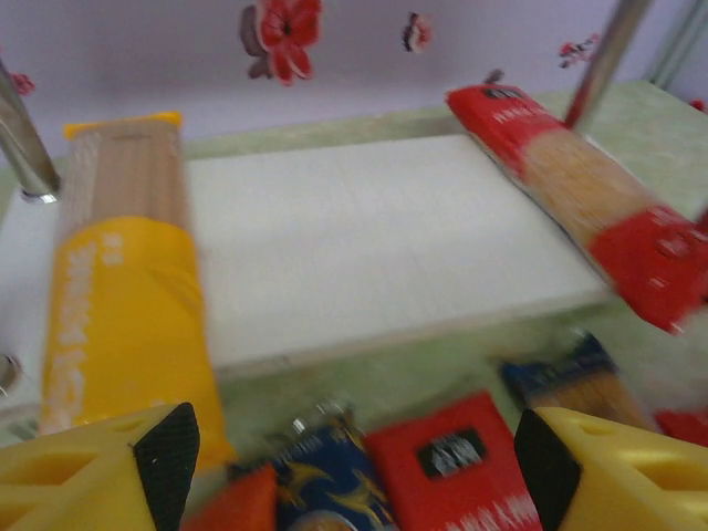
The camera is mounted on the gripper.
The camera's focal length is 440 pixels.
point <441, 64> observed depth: 545 millimeters
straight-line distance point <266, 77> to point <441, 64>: 224 millimeters
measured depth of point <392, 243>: 306 millimeters
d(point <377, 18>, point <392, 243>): 309 millimeters
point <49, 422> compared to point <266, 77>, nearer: point <49, 422>
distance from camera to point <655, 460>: 70 millimeters
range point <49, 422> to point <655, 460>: 209 millimeters
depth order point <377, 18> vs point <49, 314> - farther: point <377, 18>
